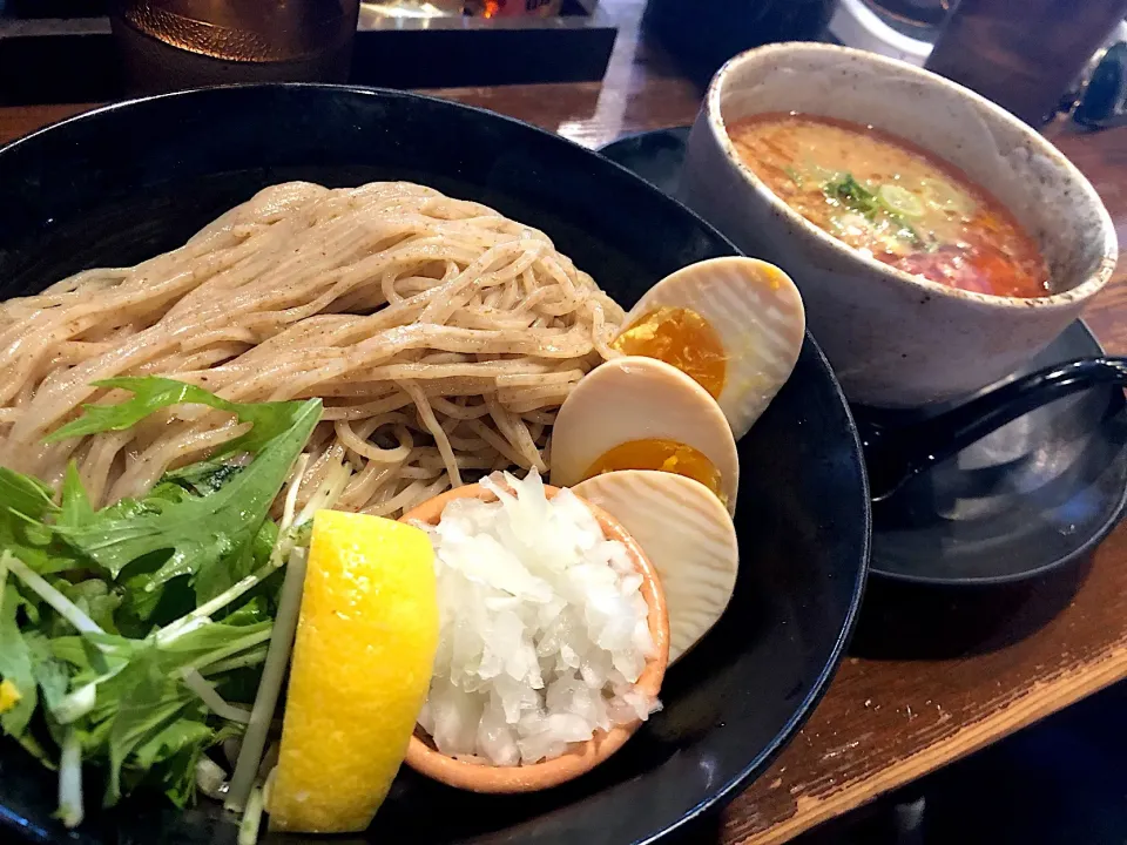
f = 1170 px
**what depth is the lemon wedge near (355, 673) at
Tell me briefly.**
Looks like 222 millimeters.

**Can you tell whether the terracotta dish near (577, 751) is broader than 40 millimeters?**
Yes.

**The lemon wedge near (355, 673): how long? Tell me briefly.**
It's about 61 millimeters long.

**Which one is deeper in the image, the terracotta dish near (577, 751) or the soft-boiled egg half near (723, 332)? Tell me briefly.**
The soft-boiled egg half is more distant.

